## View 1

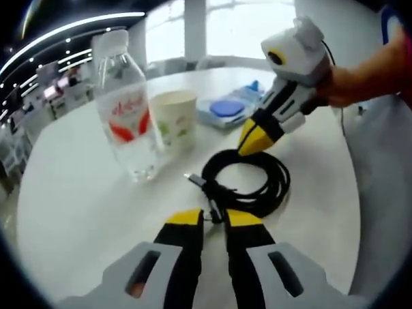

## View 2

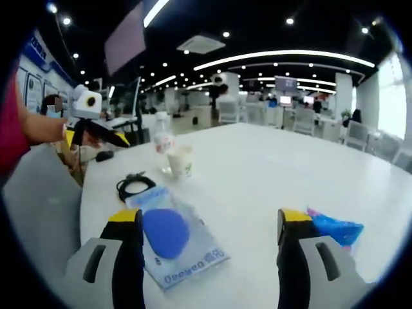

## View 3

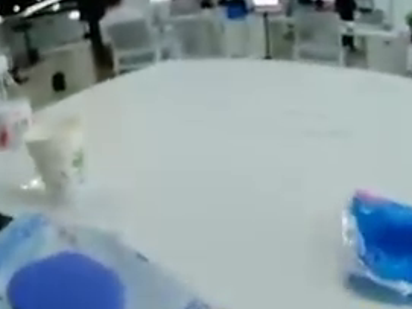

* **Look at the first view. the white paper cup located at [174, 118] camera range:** 7 inches.
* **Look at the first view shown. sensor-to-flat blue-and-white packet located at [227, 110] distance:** 13 inches.
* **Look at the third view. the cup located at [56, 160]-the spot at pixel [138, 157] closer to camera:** The cup located at [56, 160].
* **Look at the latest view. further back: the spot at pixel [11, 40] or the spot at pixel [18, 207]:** The spot at pixel [11, 40].
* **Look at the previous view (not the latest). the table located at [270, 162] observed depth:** 17 inches.
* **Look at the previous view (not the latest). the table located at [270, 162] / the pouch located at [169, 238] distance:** 16 inches.
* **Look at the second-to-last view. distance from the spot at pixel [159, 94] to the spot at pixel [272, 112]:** 156 inches.
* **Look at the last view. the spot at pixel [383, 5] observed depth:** 167 inches.
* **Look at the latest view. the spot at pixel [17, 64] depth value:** 176 inches.
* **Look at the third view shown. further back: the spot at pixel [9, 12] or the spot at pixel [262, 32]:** The spot at pixel [9, 12].
